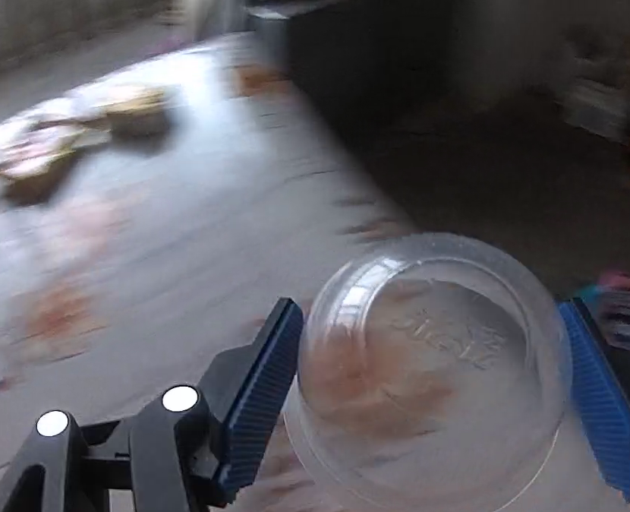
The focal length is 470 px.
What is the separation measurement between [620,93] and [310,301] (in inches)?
52.70

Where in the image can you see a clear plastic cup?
[427,378]

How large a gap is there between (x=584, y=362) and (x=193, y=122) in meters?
0.409

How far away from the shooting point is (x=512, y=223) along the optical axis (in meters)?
0.963

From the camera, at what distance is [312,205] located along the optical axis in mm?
349

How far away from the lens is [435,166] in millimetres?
1096

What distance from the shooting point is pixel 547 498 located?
20.5 cm

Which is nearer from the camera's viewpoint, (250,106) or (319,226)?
(319,226)

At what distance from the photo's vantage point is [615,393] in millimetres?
70

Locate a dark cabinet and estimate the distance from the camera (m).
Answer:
[362, 39], 0.921 m

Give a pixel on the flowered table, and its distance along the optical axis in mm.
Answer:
(180, 229), 340 mm

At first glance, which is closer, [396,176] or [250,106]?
[250,106]

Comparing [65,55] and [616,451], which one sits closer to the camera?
[616,451]

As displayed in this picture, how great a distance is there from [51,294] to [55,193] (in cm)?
11.1

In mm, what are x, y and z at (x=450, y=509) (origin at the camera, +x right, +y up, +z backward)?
(32, -70, -110)

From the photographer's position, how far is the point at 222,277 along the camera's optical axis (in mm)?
311

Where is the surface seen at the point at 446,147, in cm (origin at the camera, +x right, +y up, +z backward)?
(33.5, 27.7, -114.0)

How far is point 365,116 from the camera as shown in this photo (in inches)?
43.41

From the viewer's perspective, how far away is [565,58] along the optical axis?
4.064 ft

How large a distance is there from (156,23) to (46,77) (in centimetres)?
52.9
